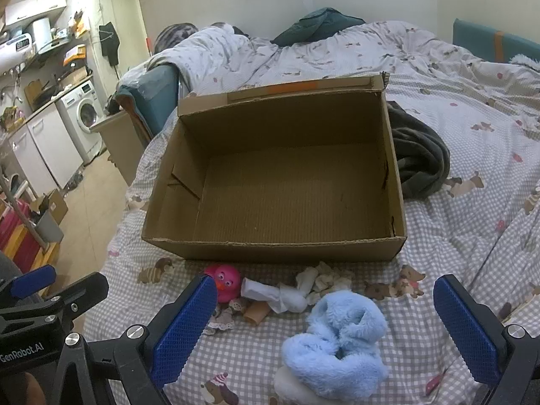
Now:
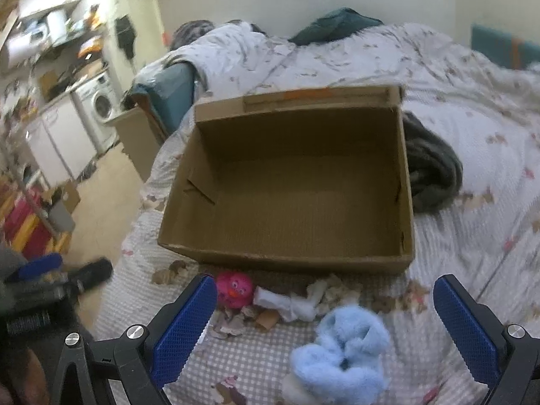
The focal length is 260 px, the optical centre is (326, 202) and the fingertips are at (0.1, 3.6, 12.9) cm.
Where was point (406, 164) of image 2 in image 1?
[393, 149]
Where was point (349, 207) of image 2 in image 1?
[337, 195]
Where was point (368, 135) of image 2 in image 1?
[354, 124]
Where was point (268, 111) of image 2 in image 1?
[252, 101]
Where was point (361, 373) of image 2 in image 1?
[358, 361]
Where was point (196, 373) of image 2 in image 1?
[185, 371]
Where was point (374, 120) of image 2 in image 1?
[358, 109]
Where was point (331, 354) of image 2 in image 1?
[325, 342]
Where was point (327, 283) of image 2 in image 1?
[317, 270]
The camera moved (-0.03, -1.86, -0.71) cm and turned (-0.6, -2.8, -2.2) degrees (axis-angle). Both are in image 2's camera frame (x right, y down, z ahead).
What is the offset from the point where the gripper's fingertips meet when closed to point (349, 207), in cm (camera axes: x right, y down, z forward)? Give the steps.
Match in image 1: (337, 195)
Lens distortion: small
Corrected for the turn = (337, 195) rotated by (0.6, 2.8, 2.2) degrees = (350, 193)
Disparity in y = 193 − 207 = -14 px
Pixels from centre = 193 − 202 = -9 px
Depth = (focal length × move down − pixels from centre × move ahead) / disparity = (260 × (-1.86) − (-9) × (-0.71)) / (-14) = (-483.6 − 6.39) / (-14) = -489.99 / (-14) = 35.0 cm
Right of the camera = (x − centre x) × depth / focal length = (349 − 326) × 35.0 / 260 = 3.1 cm
Down from the camera = (y − centre y) × depth / focal length = (207 − 202) × 35.0 / 260 = 0.7 cm
From the fingertips = (right, down, depth) − fingertips = (3.1, 0.7, 35.0) − (0.1, 3.6, 12.9) = (3.0, -2.9, 22.1) cm
Would the fingertips close on that exact spot? no
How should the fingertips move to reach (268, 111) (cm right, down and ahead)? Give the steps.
Match in image 1: (252, 101)
Lens distortion: too large to triangulate
Depth by eye ≈ 30.9 cm
Right of the camera ≈ -7.4 cm
Down from the camera ≈ -11.5 cm
From the fingertips = (right, down, depth) − fingertips = (-7.4, -11.5, 30.9) − (0.1, 3.6, 12.9) = (-7.5, -15.1, 18.0) cm
Would the fingertips close on that exact spot? no
